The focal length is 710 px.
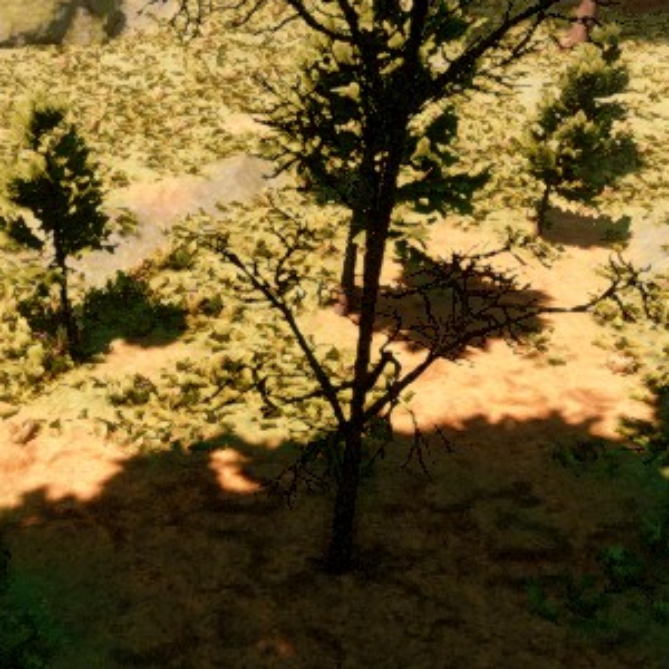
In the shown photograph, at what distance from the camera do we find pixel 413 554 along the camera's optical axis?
23.6 ft

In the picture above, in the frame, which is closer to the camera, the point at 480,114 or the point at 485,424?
the point at 485,424

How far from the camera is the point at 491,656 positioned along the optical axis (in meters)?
6.11

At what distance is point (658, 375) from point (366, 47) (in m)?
7.53

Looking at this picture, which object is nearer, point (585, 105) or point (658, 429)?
point (658, 429)

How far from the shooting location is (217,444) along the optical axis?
863 cm

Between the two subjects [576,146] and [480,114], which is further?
[480,114]

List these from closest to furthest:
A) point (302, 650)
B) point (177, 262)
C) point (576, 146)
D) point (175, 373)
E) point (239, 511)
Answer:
1. point (302, 650)
2. point (239, 511)
3. point (175, 373)
4. point (177, 262)
5. point (576, 146)

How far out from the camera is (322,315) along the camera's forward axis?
470 inches

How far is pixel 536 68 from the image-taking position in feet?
82.4

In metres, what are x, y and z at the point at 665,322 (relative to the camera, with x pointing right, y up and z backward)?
(5.14, 0.17, -11.48)

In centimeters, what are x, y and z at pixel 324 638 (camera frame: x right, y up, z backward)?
(-10, -267, -618)

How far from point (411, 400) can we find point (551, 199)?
9.74m

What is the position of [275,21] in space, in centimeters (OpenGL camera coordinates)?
(-229, 1171, -2698)

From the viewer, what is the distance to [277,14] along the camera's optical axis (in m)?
27.6

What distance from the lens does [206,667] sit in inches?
229

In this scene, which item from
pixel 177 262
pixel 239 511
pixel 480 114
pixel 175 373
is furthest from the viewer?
pixel 480 114

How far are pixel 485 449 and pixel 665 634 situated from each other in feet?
9.86

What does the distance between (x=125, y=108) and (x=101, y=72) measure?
339cm

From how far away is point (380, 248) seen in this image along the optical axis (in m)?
5.59

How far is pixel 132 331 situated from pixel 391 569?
20.1ft

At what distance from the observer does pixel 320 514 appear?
7.66m

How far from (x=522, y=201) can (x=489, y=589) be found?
1169 cm
